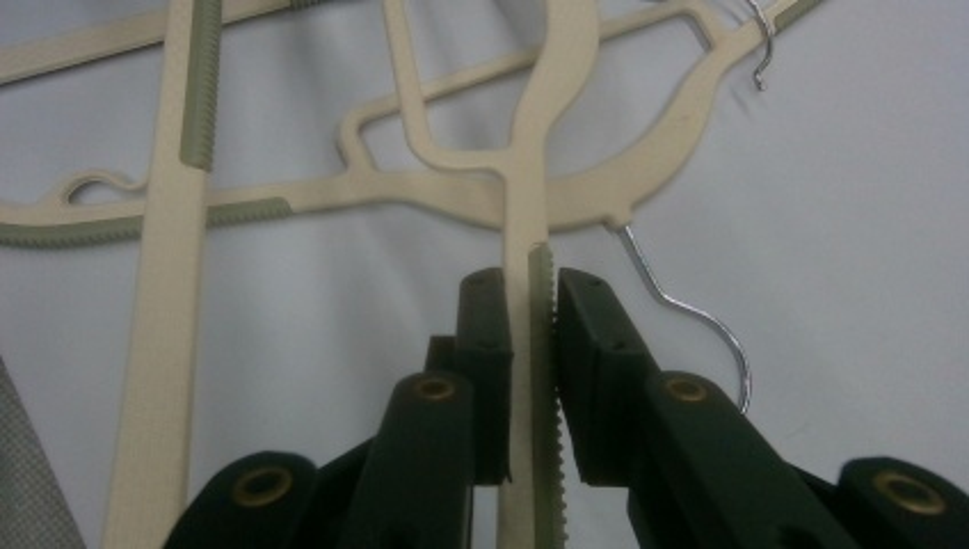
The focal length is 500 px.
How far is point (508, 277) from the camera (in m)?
0.093
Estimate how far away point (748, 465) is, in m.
0.054
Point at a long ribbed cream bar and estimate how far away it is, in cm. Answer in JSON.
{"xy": [147, 504], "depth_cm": 7.9}
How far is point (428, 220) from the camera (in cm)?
16.8
